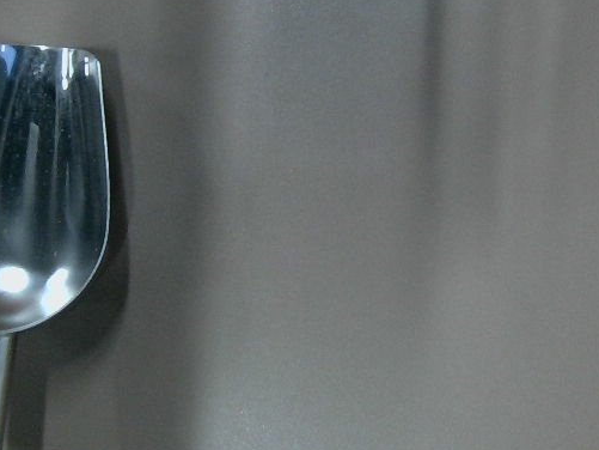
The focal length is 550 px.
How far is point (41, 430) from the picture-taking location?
11.37 inches

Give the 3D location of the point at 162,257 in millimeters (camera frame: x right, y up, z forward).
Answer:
(-73, -17, 292)

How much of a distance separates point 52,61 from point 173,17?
0.215 ft

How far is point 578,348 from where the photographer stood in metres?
0.297

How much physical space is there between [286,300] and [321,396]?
5.5cm

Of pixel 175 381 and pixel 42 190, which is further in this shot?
pixel 175 381

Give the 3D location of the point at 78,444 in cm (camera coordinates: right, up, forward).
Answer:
(-11.7, -11.6, 28.9)

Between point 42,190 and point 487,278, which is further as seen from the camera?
point 487,278

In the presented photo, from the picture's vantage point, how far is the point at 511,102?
297 millimetres

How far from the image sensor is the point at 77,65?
0.922ft

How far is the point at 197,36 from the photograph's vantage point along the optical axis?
0.963 feet

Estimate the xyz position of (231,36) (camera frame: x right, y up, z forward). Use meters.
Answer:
(-0.036, 0.099, 0.294)

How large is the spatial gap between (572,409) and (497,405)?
4.1 cm

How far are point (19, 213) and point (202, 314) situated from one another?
0.334ft

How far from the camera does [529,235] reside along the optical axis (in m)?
0.296

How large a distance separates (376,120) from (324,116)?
0.090 feet

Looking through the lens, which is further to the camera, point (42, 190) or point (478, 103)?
point (478, 103)

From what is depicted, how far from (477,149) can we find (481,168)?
0.034 feet

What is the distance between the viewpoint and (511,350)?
0.970 ft

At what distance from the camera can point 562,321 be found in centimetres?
29.6

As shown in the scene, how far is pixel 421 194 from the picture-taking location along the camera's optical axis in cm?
29.5
